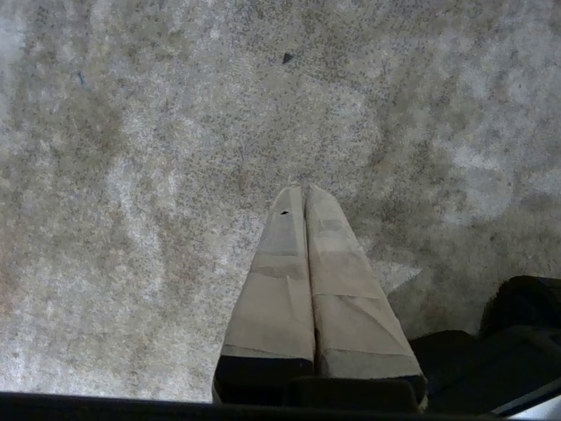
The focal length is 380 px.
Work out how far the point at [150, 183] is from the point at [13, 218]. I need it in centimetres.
roughly 19.7 cm

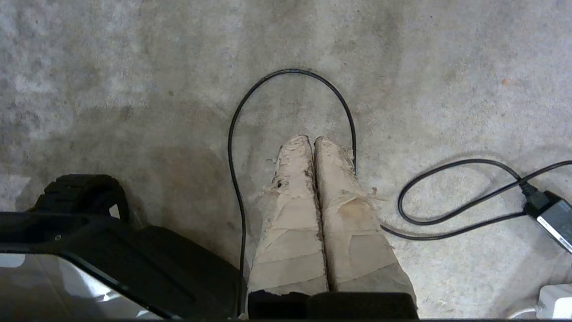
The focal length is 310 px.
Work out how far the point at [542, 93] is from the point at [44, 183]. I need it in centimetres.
roughly 80.2 cm

